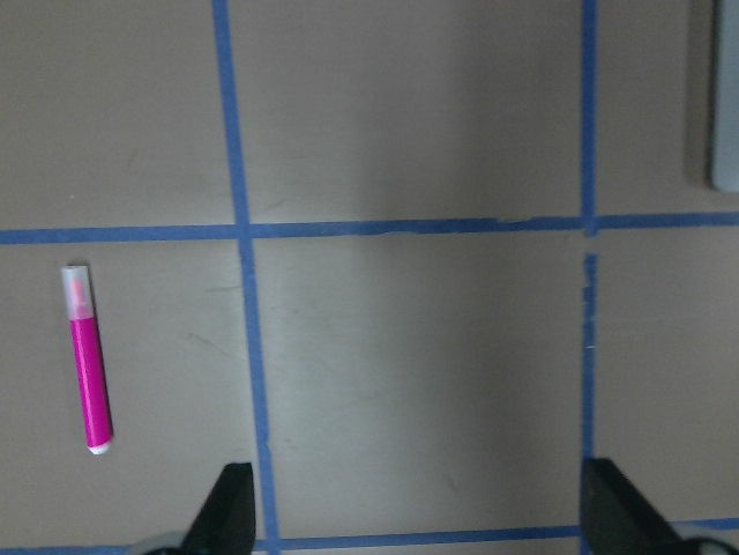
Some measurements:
What's the depth to point <244, 256>?
a: 515 millimeters
b: 729 millimeters
c: 364 millimeters

c

From the camera, how far is point <667, 507>?
a: 588 millimeters
b: 405 millimeters
c: 192 millimeters
d: 279 millimeters

b

Quick one: depth of point <655, 473>?
a: 400 millimeters
b: 776 millimeters

a

I need the actual distance from point <392, 537> to point <244, 256>, not the on-screen one.
a: 235 millimeters
b: 114 millimeters
c: 338 millimeters
d: 164 millimeters

a

Depth of point <598, 105> from the viewer?
a: 353 millimeters
b: 211 millimeters

a

